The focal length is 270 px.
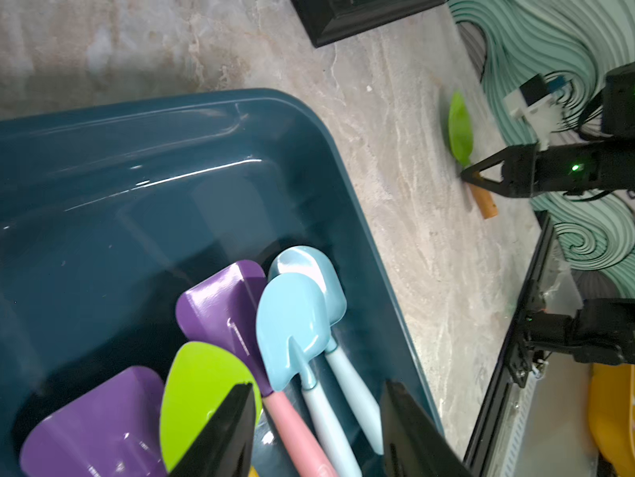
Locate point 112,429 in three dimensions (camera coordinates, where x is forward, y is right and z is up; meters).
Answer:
(0.149, -0.115, -0.101)

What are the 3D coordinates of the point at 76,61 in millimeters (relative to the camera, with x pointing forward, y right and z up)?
(182, -164, 113)

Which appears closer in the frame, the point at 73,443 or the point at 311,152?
the point at 73,443

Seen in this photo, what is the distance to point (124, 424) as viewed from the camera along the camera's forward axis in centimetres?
15.2

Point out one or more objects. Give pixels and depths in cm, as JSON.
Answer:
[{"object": "storage box", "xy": [105, 186], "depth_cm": 17.5}]

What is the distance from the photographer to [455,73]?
0.458 meters

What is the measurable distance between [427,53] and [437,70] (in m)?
0.029

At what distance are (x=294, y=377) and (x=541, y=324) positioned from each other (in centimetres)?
47.1

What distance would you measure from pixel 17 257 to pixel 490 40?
0.746 m

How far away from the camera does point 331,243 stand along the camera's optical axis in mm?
245

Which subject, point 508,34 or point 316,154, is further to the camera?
point 508,34

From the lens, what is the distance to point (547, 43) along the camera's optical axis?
0.491m

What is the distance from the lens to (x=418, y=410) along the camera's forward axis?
3.06 inches

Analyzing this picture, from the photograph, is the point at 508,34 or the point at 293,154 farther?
the point at 508,34

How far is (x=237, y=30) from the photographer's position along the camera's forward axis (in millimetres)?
248

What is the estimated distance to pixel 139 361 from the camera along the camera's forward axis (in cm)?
17.9

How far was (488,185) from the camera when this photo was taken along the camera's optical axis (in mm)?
399

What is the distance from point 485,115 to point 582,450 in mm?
690
